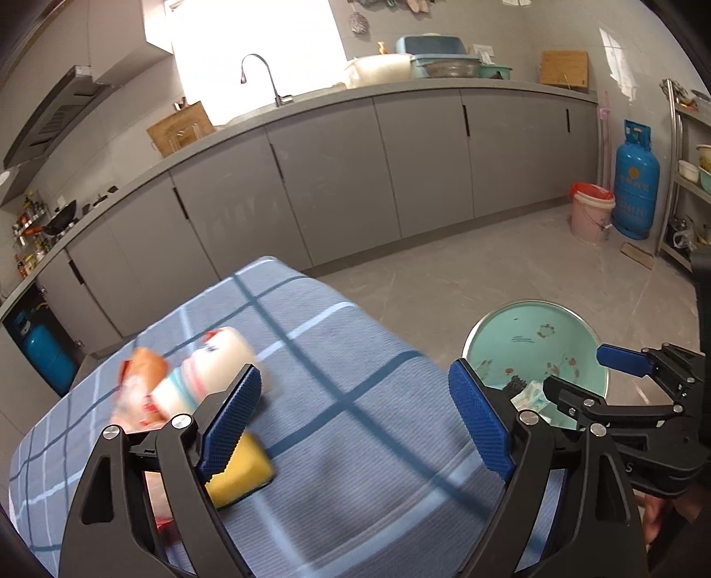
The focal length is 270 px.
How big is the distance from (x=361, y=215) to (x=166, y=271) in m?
0.93

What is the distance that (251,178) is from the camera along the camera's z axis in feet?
3.11

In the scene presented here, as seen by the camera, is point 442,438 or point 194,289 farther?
point 194,289

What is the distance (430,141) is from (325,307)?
1015mm

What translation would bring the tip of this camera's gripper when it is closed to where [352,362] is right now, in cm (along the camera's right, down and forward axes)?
(0.0, 2.8, 10.8)

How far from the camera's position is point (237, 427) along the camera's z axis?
87 millimetres

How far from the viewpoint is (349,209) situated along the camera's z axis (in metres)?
1.11

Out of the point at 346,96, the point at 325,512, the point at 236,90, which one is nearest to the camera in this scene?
the point at 325,512

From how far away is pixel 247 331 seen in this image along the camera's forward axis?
1.013ft

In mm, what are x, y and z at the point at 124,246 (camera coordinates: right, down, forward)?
(-1054, -212, 931)

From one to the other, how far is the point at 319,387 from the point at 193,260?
3.638ft

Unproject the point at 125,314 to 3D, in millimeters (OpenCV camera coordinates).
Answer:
(-1235, 121, 1108)

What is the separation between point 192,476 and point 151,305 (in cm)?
146.5

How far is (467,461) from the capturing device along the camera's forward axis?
0.14 meters

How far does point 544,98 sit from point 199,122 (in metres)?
1.85

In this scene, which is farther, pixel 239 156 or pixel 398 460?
pixel 239 156

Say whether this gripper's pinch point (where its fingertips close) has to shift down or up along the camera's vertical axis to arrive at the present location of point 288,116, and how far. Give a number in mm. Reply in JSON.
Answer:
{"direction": "up", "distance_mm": 683}

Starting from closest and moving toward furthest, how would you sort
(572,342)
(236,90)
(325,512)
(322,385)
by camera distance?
(325,512), (322,385), (572,342), (236,90)

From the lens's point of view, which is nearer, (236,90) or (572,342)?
(572,342)

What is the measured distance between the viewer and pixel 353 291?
115.2 centimetres

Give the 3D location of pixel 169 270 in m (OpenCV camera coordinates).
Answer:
(-0.848, -0.099, 1.063)

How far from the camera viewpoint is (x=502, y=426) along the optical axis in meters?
0.07

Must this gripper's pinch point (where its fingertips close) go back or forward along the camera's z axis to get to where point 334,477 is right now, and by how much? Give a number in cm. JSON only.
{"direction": "forward", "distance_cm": 2.8}

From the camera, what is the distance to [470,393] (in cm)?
9.0

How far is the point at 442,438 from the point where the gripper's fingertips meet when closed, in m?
0.10

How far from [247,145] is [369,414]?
3.350 ft

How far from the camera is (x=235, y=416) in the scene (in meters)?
0.09
